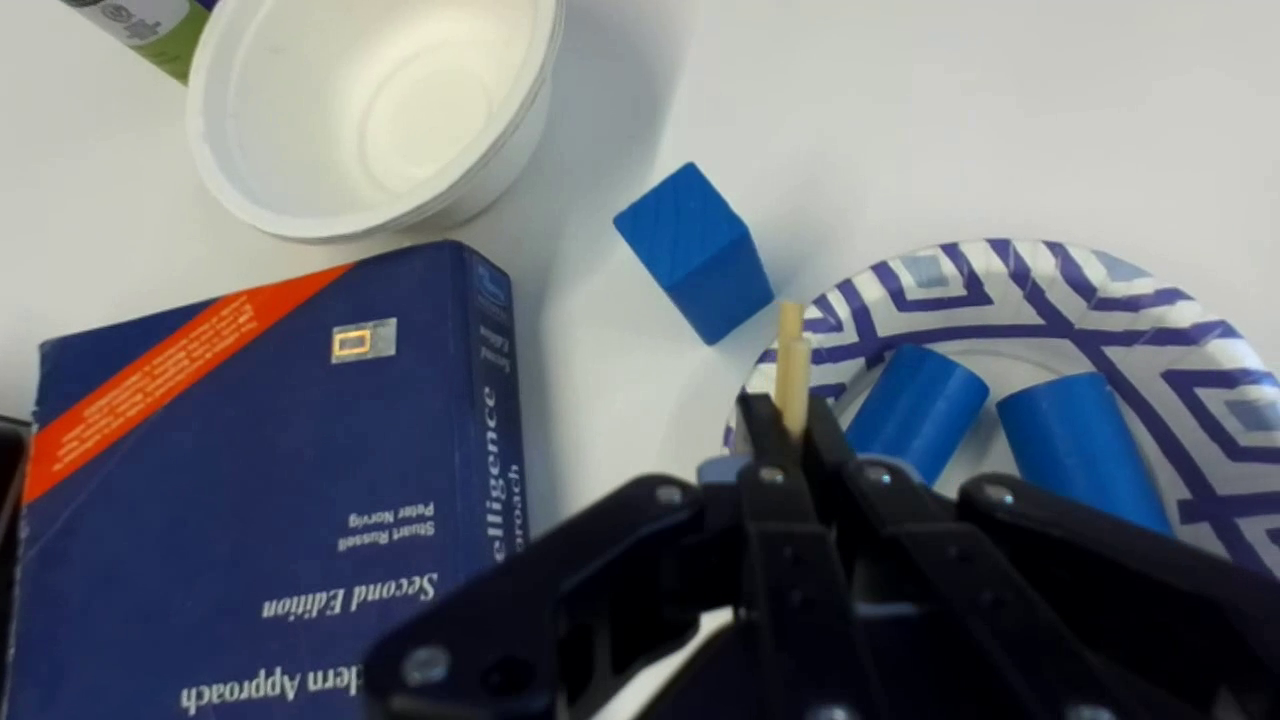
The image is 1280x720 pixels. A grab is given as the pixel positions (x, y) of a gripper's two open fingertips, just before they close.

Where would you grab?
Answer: [[635, 312], [766, 214]]

